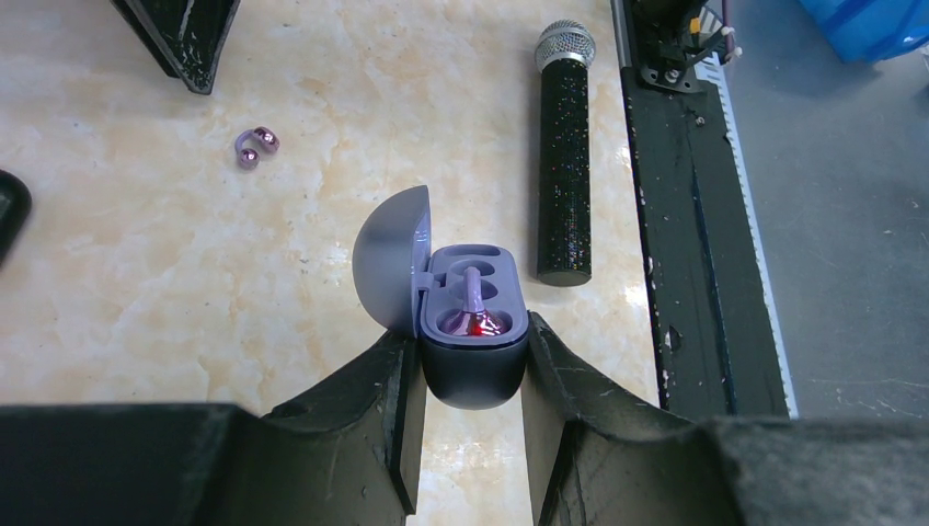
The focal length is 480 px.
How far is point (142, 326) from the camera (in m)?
0.27
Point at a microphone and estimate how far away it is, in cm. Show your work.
Location: (565, 49)
Opposite edges: (540, 152), (588, 152)
Size in the image = 588 - 540 = 48 px
Physical size ≈ 3.7 cm
Distance from the camera = focal length * physical size / size in the image = 480 * 3.7 / 48 = 37.0 cm
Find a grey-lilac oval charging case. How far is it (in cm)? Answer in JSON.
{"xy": [408, 282], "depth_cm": 10.9}
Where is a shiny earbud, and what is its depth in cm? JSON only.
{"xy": [262, 136], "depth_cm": 31.5}
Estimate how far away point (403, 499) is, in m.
0.10
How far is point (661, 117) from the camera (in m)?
0.46
